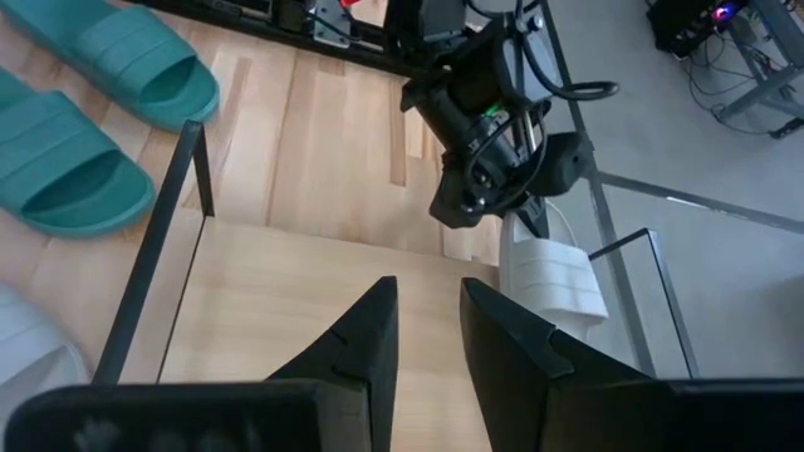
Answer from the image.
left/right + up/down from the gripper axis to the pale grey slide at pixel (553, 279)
13.8 centimetres to the right / 13.3 centimetres down
